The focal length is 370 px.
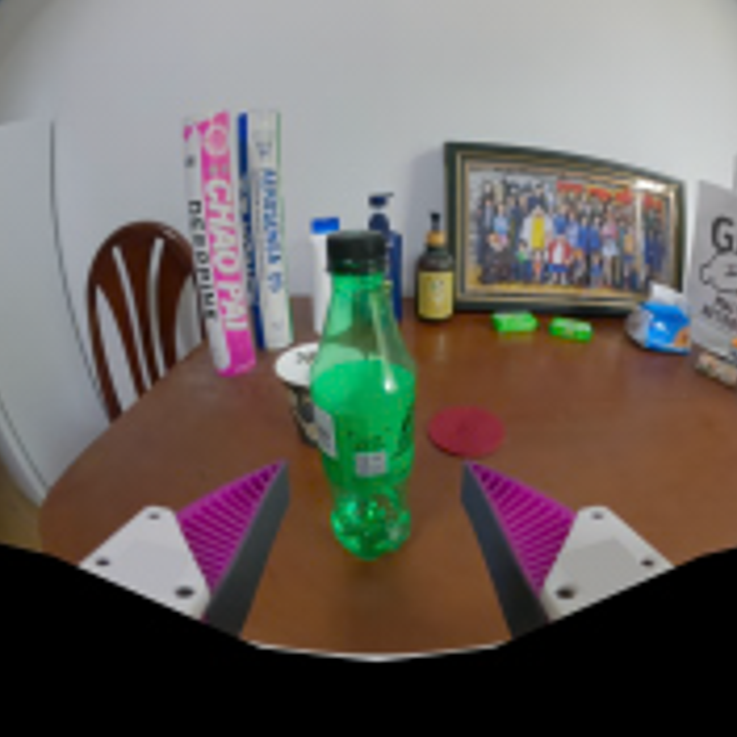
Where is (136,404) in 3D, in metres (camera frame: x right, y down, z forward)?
(-0.351, 0.063, 0.472)

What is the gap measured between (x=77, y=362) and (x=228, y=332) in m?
1.10

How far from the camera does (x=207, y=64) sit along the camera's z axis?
1.934 feet

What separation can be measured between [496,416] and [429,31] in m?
0.78

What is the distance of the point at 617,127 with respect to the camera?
21.72 inches

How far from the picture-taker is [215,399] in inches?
19.18

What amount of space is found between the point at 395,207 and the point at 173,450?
64.1 cm

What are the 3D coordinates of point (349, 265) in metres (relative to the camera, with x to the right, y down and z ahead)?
(-0.009, -0.050, 0.174)

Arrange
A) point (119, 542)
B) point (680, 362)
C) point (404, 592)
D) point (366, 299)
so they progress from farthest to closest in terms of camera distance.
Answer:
point (680, 362) → point (404, 592) → point (366, 299) → point (119, 542)

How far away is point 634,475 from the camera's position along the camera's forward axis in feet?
1.02

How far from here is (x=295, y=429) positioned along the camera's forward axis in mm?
431

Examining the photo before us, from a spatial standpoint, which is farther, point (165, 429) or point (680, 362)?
point (680, 362)

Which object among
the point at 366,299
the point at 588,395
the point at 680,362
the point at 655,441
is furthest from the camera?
the point at 680,362

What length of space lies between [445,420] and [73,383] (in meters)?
1.42

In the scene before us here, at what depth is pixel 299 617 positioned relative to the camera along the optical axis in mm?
223

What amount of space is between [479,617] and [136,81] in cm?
127.7

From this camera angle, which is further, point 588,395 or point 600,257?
point 600,257

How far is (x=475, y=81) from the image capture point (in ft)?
1.87

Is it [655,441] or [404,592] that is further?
[655,441]

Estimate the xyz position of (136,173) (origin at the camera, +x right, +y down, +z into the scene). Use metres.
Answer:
(-0.651, -0.513, 0.747)

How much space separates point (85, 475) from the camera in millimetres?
327

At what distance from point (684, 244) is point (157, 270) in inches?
50.79

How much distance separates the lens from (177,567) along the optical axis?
0.248 feet
